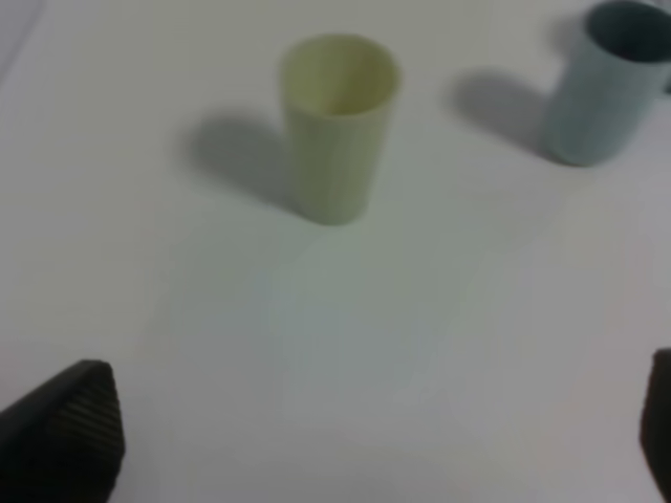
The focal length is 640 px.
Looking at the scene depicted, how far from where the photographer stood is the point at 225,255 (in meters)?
0.393

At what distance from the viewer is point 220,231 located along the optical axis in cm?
40.6

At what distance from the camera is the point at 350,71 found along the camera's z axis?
1.234ft

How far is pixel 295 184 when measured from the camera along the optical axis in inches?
16.23

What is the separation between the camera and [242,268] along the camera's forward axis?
0.387m

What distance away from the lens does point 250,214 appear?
0.416m

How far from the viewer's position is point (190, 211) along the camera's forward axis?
416mm

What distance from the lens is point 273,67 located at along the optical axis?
1.709ft

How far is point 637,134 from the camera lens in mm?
486
